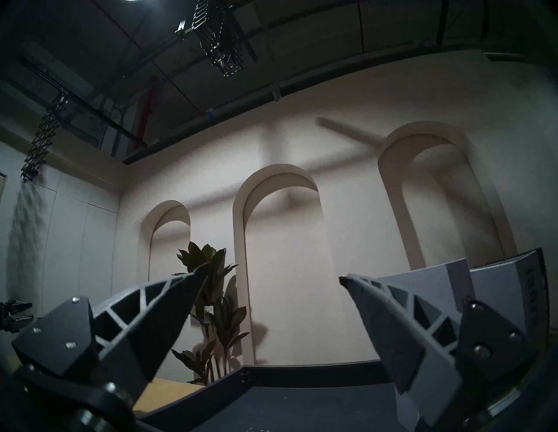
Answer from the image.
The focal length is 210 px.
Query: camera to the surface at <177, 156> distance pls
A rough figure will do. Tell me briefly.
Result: Roughly 2.5 m.
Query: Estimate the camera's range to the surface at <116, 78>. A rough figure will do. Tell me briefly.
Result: Close to 3.0 m.
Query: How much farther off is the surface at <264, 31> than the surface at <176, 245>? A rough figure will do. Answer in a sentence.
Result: The surface at <264, 31> sits 0.5 m further back.
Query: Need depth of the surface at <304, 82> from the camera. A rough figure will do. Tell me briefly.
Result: Around 2.1 m.
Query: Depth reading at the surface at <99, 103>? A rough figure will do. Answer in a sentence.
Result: It's roughly 3.4 m from the lens.
